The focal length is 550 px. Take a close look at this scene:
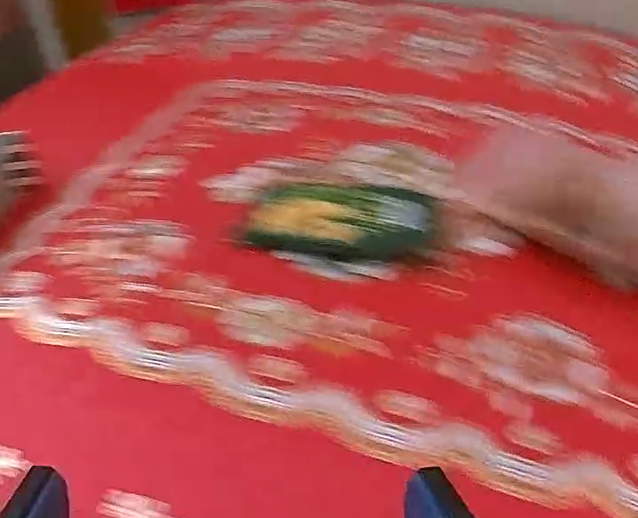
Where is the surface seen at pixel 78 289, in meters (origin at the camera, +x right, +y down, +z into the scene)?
(-0.115, 0.013, 0.244)

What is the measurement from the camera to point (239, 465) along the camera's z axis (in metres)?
0.171

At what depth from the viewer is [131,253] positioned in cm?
26.3

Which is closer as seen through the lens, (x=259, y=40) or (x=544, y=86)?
(x=544, y=86)

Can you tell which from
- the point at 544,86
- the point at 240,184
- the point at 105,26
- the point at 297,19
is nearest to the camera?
the point at 240,184

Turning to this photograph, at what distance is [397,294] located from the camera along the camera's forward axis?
231mm

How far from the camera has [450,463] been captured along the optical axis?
0.168 m

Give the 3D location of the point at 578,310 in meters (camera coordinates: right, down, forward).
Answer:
(0.113, 0.019, 0.218)

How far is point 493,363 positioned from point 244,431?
0.318 feet

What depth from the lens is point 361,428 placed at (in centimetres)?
18.1

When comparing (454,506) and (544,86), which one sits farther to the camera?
(544,86)

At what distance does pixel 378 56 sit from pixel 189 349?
346mm

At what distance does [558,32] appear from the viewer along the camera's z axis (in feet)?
1.745

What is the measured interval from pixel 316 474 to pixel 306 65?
1.206 feet

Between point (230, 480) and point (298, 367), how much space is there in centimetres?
5.2

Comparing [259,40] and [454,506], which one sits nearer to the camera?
[454,506]

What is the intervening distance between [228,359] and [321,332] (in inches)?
1.51

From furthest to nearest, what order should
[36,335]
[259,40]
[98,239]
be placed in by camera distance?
[259,40]
[98,239]
[36,335]

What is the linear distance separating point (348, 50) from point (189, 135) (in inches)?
7.74

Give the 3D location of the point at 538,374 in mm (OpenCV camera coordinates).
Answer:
(85, 41, 194)

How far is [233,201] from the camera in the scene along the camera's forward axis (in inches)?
11.44

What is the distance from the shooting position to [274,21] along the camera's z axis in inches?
22.62

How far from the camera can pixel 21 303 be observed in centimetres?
23.9
